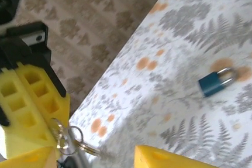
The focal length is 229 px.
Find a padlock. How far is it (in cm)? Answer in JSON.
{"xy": [214, 83], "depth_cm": 38.0}
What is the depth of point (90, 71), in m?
0.804
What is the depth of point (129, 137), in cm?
48.0
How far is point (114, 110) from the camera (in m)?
0.572
